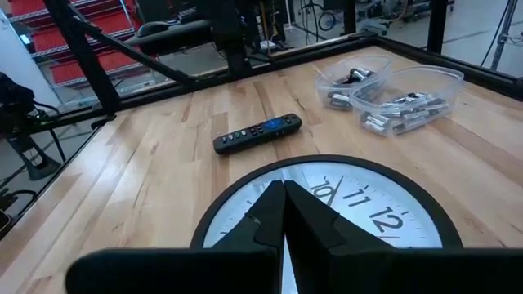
[request] Say whether the arm needs to shift left or right to align with the clock near (x=373, y=195). Reply in plain English.
[reply] Confirmed: right.
[request] Distance, please: fingertips to the black remote near (x=282, y=126). No need to be exact. Reply in plain English.
[reply] 30 cm, roughly.
[request] vertical distance from gripper axis to the clock near (x=373, y=195) (end-effector frame)? No need to be exact. Reply in plain English.
[reply] Jog 6 cm down.
